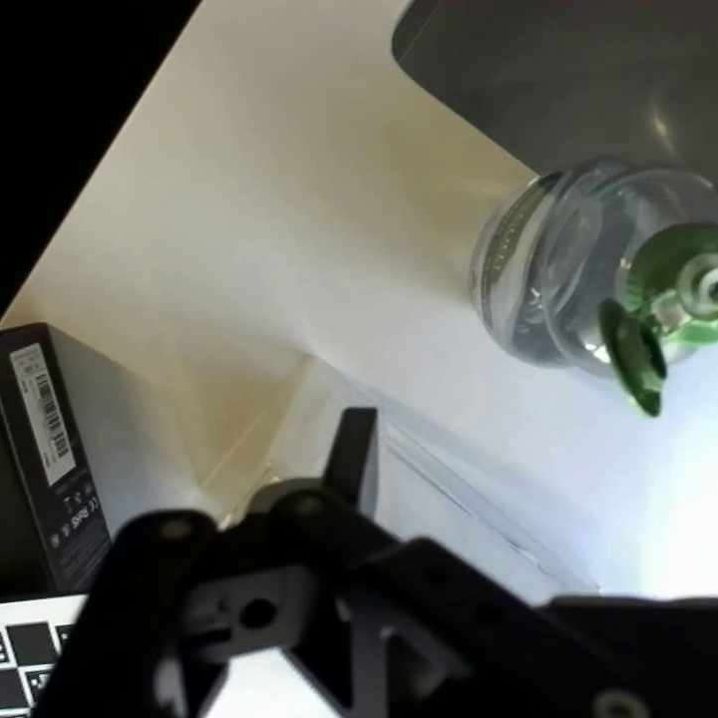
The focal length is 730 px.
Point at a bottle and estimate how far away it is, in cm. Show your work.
Pixel: (613, 267)
Opposite edges: (576, 367), (663, 168)
Apparent size = sqrt((663 - 576)**2 + (367 - 168)**2) = 217 px
Actual size ~ 6.4 cm
Depth = focal length * actual size / apparent size = 730 * 6.4 / 217 = 21.5 cm
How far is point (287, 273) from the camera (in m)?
0.383
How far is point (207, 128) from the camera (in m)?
0.367
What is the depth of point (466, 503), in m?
0.410
